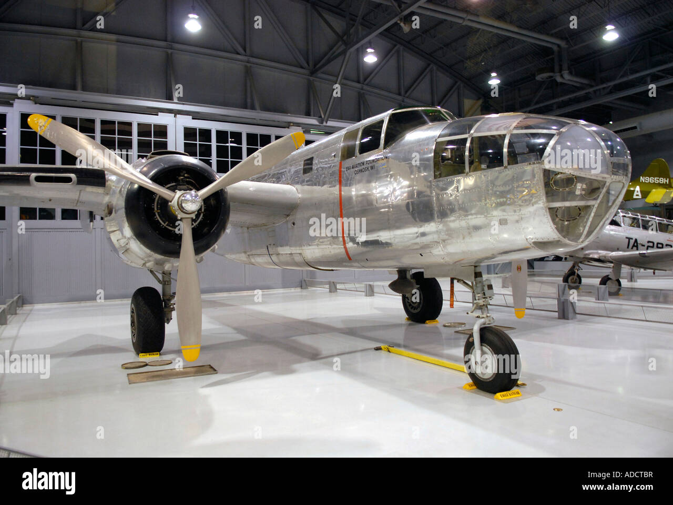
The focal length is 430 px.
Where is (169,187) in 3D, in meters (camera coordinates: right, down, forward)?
(-2.32, -0.91, 6.04)

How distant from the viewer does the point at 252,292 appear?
19.2 metres

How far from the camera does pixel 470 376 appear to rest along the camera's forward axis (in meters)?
5.07

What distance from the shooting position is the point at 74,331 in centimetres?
989

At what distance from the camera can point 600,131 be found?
436 centimetres

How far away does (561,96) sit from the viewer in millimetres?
22612

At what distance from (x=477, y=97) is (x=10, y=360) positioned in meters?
24.6

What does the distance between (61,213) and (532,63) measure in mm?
21941

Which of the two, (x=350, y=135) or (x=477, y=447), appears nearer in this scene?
(x=477, y=447)

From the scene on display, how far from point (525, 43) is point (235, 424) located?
21.4 metres

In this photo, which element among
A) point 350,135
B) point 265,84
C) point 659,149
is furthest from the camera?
point 659,149

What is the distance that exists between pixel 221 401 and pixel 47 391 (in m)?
2.29

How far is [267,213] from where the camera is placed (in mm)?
7484

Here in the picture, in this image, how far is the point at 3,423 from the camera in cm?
415

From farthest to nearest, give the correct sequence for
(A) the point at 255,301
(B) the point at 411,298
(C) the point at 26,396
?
(A) the point at 255,301, (B) the point at 411,298, (C) the point at 26,396

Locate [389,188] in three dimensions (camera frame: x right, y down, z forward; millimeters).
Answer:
(713, -859, 5799)

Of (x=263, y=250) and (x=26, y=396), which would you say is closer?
(x=26, y=396)

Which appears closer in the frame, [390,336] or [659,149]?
[390,336]

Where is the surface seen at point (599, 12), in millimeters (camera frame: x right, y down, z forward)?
(10207, -9286, 16834)

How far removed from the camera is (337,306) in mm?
13617

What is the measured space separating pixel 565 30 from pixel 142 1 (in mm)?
17215

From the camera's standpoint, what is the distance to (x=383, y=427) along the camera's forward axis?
388 cm

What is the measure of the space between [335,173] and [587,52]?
19.5m
